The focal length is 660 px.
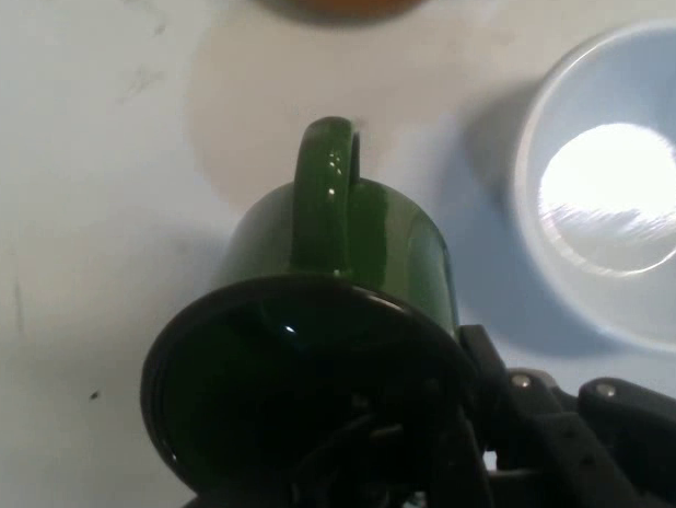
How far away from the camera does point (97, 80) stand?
31.7 cm

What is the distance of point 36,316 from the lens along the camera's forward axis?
317 mm

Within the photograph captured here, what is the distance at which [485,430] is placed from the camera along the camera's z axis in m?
0.14

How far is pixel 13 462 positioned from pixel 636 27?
339mm

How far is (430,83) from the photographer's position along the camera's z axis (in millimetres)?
319

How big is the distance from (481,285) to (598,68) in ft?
0.36

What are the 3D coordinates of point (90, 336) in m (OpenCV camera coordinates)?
(-0.118, 0.039, 0.317)

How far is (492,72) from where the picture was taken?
31.9 centimetres

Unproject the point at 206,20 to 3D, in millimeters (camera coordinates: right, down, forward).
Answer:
(-63, -112, 318)

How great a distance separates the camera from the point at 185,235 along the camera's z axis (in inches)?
12.51

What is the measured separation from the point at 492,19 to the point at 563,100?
2.27 inches

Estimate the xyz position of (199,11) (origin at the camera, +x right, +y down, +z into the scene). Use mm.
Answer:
(-66, -116, 318)

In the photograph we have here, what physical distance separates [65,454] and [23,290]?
8.1 cm

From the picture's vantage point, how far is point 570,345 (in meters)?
0.32

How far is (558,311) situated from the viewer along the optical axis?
12.56 inches

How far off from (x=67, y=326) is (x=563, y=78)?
9.89 inches

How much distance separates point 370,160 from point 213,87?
0.08 m

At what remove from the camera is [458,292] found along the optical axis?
31.9cm
